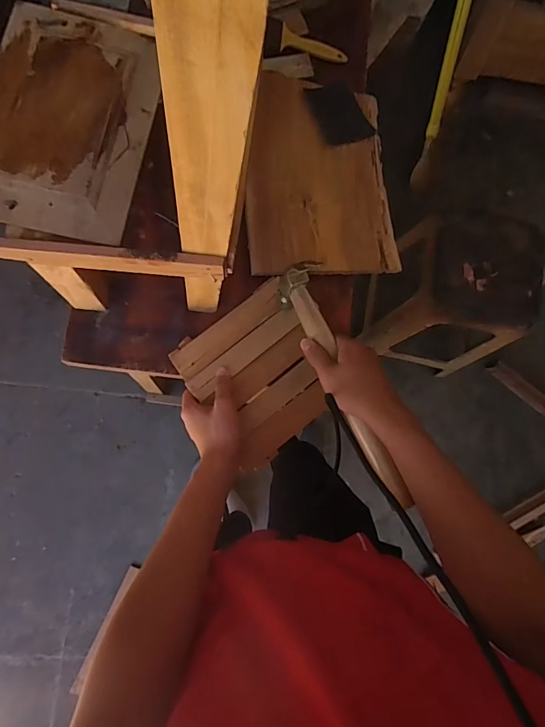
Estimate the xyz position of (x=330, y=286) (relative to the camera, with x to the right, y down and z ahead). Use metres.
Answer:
(0.087, -0.116, 0.645)

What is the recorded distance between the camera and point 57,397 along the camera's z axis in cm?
133.4

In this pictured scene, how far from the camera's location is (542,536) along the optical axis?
124.1 cm

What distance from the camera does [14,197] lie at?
37.8cm

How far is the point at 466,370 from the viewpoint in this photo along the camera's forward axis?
128.8 centimetres

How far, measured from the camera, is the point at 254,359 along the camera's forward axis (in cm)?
59.0

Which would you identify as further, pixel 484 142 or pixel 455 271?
pixel 484 142

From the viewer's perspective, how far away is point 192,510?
1.504 ft

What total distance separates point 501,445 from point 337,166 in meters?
1.036

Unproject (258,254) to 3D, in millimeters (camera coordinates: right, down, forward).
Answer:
(-20, -155, 605)

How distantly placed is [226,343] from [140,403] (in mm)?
856

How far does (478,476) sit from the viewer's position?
1.276 metres

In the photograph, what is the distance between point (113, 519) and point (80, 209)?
115.3cm

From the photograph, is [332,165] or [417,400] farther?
[417,400]

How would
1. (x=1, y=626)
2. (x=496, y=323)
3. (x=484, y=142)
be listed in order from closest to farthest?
(x=496, y=323) → (x=1, y=626) → (x=484, y=142)

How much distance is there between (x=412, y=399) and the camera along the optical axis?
4.184ft

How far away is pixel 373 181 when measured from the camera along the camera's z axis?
2.192ft

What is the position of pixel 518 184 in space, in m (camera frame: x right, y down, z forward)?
(0.833, -0.606, 1.448)

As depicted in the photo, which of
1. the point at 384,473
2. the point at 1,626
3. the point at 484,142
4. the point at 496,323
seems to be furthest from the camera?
the point at 484,142

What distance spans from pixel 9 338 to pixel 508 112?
1.870 meters

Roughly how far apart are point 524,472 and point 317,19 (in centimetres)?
127.6

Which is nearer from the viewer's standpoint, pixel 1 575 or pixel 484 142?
pixel 1 575

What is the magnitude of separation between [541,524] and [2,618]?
157.4 cm
